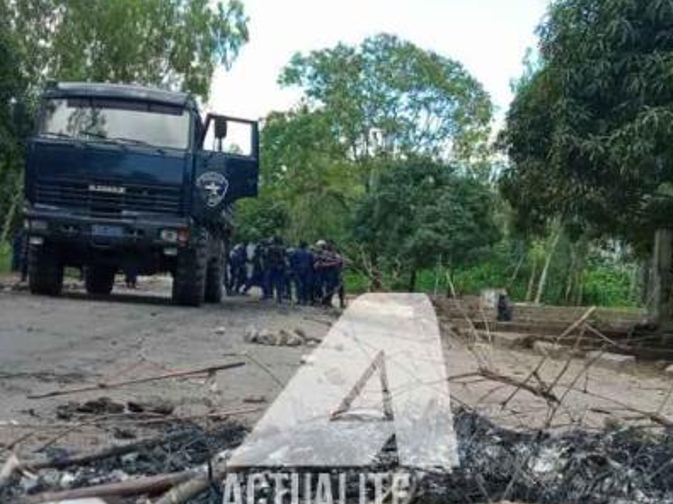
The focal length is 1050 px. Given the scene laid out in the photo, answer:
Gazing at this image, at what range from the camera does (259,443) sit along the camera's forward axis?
3.87 metres

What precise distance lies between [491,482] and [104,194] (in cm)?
1252

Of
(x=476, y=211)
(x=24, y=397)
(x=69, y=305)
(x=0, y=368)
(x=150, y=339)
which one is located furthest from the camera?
(x=476, y=211)

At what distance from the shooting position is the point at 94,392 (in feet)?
20.8

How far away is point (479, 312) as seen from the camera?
505 centimetres

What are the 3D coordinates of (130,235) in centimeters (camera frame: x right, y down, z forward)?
(-301, -23, 1531)

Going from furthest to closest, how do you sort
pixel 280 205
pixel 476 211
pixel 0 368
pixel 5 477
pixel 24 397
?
1. pixel 280 205
2. pixel 476 211
3. pixel 0 368
4. pixel 24 397
5. pixel 5 477

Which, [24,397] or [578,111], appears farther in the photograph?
[578,111]

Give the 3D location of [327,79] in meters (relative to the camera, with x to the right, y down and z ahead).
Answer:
(-0.41, -7.84, 48.66)

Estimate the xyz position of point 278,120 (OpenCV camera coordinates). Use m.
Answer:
(-2.79, -6.27, 50.81)

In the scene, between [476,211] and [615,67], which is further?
[476,211]

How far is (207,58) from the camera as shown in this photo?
35.2m

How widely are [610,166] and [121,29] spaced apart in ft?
65.6

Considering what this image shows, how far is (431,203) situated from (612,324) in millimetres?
14494

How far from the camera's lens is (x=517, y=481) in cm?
340

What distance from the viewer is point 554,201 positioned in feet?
57.8

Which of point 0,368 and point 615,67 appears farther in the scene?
point 615,67

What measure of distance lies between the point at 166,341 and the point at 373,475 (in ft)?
23.1

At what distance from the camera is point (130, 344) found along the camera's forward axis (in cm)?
968

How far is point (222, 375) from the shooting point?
764 cm

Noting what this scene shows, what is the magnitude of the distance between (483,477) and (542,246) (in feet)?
125

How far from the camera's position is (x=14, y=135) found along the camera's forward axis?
2208 cm

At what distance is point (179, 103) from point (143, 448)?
39.1 ft
